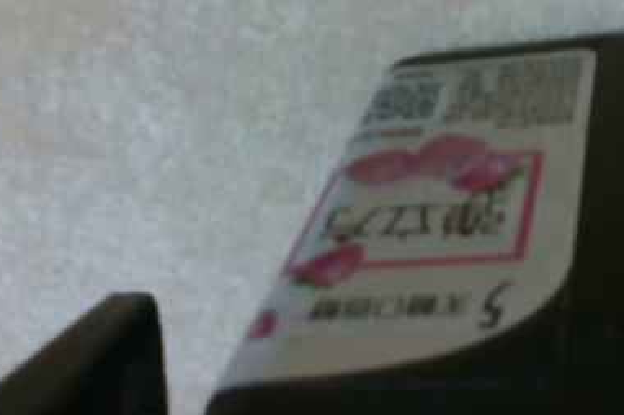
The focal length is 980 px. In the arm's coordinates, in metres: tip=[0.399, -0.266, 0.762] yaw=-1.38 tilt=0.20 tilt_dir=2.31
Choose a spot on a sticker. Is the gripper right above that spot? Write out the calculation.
Sticker: at (436, 240)
Going straight down, the gripper lands at: (512, 192)
Gap right in the picture ≈ -0.003 m
Gap up in the picture ≈ 0.026 m (as if seen from straight overhead; perspective puts the point's pixel below the landing spot)
Picture right, in the arm's axes = (cos(yaw), sin(yaw)) = (cos(-1.38), sin(-1.38)) = (0.190, -0.982)
Picture up, in the arm's axes = (-sin(yaw), cos(yaw)) = (0.982, 0.190)
Move = gap right × picture right + gap up × picture up = -0.003 × (0.190, -0.982) + 0.026 × (0.982, 0.190) = (0.025, 0.008) m
Target = tip + move = (0.399, -0.266) + (0.025, 0.008) = (0.424, -0.258) m
Length of the move = √(0.025² + 0.008²) = 0.026 m
Lined up (within 0.02 m)? 0.026 ≥ 0.02, so no
